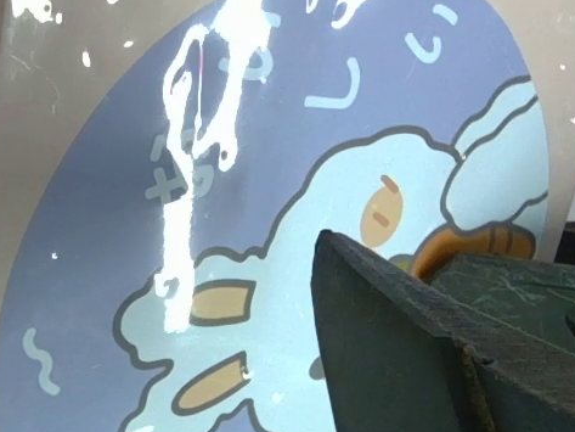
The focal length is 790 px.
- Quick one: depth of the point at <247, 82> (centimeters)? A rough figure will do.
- The depth is 15 centimeters.
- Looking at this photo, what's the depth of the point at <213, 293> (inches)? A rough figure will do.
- It's 7 inches away.
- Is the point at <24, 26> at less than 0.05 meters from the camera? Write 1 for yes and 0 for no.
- 0
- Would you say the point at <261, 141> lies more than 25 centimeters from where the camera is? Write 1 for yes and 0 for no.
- 0
